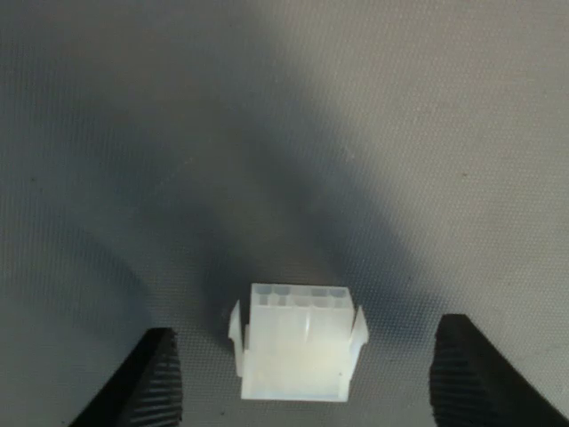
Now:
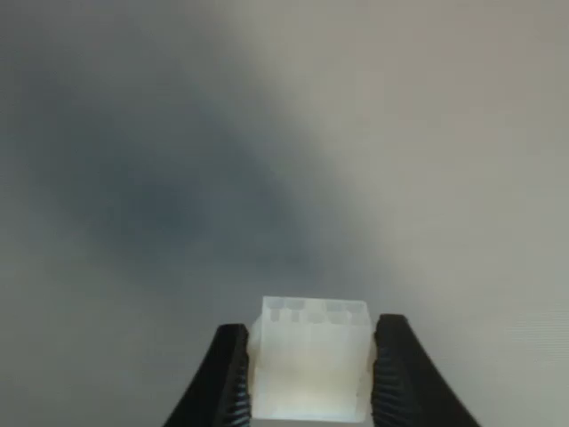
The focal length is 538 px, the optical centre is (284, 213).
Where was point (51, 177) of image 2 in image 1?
[137, 112]
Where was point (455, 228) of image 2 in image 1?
out of view
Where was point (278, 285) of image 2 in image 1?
[393, 257]
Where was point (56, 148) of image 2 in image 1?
[146, 74]
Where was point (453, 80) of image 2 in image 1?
out of view
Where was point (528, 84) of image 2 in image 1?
out of view
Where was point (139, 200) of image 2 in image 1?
[239, 146]
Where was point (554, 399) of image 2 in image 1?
out of view
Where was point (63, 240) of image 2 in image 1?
[145, 191]
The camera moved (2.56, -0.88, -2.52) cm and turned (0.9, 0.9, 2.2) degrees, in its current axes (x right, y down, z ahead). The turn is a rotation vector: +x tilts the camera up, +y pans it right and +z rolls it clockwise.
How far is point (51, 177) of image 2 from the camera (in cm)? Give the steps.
Match in image 1: (137, 112)
Lens distortion: small
Without the rotation = (137, 112) rotated by (-0.9, -0.9, -2.2) degrees = (125, 126)
Disparity in x = 125 - 51 = 74 px
Pixels from centre = 125 - 284 = -159 px
Depth = (focal length * move right - pixels from centre * move ahead) / disparity = (538 * 2.56 - (-159) * (-2.52)) / 74 = (1377.28 - 400.68) / 74 = 976.6 / 74 = 13.2 cm
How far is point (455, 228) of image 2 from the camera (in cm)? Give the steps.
Match in image 1: out of view, so can't triangulate
Depth: about 14.9 cm
